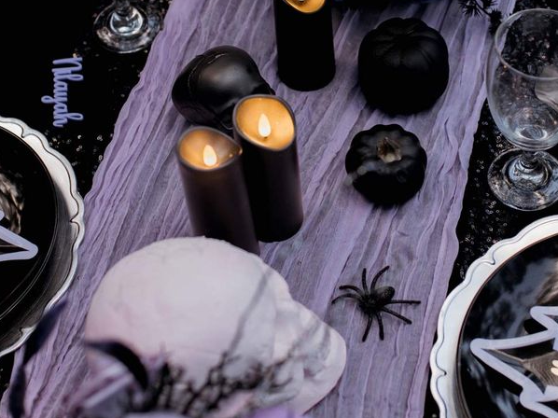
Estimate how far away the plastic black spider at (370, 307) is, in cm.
114.5
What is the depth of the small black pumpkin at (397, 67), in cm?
128.6
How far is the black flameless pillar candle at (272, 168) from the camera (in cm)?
108.5
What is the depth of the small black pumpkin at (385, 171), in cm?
122.1
